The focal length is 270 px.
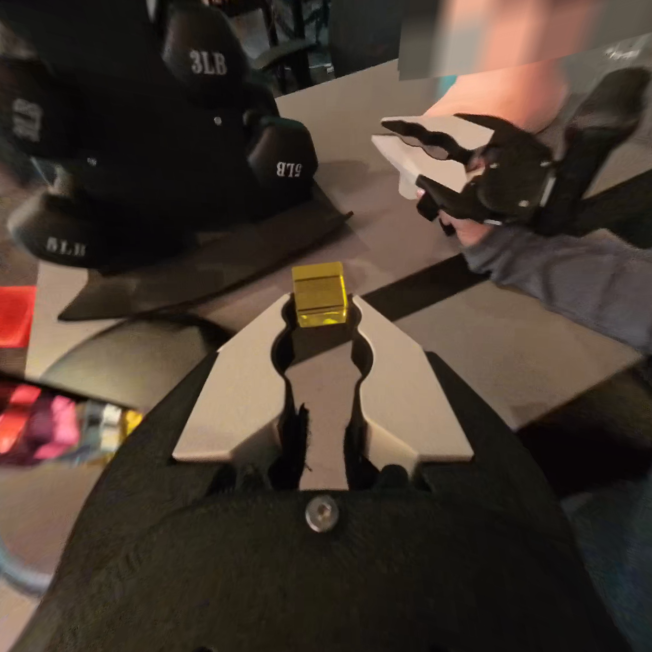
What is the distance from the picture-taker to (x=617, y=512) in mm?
238

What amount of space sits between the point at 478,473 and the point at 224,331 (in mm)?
267

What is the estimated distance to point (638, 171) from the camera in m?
0.377

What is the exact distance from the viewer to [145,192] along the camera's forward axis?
0.311 metres

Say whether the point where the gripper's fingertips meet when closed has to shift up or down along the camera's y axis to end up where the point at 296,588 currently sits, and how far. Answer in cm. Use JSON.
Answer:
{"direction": "down", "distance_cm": 5.5}

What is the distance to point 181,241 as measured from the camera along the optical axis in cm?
38.1

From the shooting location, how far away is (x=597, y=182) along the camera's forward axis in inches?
14.76

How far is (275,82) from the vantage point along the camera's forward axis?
2.299 meters

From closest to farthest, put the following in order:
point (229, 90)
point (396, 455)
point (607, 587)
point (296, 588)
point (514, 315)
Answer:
1. point (296, 588)
2. point (396, 455)
3. point (607, 587)
4. point (229, 90)
5. point (514, 315)

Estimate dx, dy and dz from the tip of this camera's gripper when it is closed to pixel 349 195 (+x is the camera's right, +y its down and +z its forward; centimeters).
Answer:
(3.5, -18.4, 26.5)

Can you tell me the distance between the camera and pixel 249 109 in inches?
11.78

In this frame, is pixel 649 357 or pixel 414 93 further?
pixel 414 93

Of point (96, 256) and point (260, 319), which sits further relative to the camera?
point (96, 256)

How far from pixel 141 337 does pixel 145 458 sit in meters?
0.266

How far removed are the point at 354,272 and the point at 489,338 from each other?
0.543 feet

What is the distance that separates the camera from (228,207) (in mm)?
366

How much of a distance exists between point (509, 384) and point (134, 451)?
0.290 m

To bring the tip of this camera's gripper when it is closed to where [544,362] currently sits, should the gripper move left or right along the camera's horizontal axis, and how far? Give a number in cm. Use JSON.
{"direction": "right", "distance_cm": 20.9}

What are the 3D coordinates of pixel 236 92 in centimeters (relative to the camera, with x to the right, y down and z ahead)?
(-8.4, -21.9, 25.7)

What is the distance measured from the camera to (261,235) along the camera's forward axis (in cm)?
38.0

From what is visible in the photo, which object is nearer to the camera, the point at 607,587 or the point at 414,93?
the point at 607,587

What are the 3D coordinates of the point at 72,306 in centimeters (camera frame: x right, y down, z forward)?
(-28.0, -2.1, 30.3)

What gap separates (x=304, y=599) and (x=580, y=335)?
34.7cm

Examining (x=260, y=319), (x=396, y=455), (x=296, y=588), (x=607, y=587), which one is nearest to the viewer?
(x=296, y=588)

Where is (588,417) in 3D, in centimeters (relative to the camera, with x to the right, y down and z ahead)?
(35.6, 12.4, 37.1)

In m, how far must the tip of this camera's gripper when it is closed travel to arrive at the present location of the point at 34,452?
0.160

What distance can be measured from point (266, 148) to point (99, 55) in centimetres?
14.2
